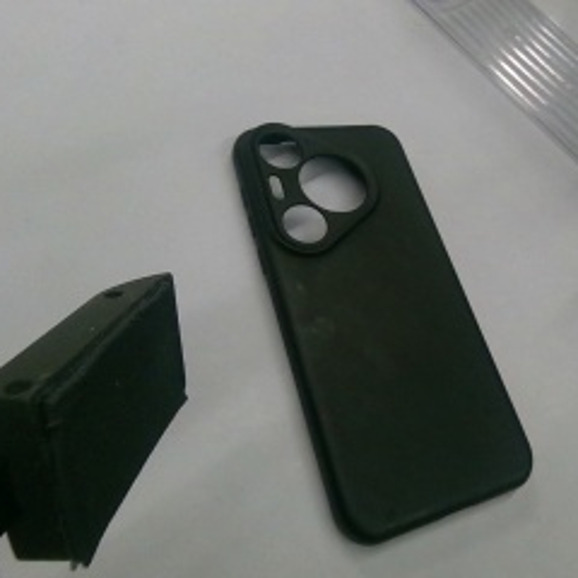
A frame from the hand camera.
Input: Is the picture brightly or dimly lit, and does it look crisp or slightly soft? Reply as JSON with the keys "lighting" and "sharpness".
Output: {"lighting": "dim", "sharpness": "slightly soft"}
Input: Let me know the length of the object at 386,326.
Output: 16.1 centimetres
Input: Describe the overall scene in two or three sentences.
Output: A dark phone case with several camera cutouts near its top lies on a plain pale surface. A dark gripper finger reaches in from the left edge, and part of a clear, ridged plastic object shows in the top right corner.
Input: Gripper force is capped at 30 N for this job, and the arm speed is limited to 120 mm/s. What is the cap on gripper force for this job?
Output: The gripper force is capped at 30 N.
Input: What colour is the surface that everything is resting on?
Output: Pale grey or off-white
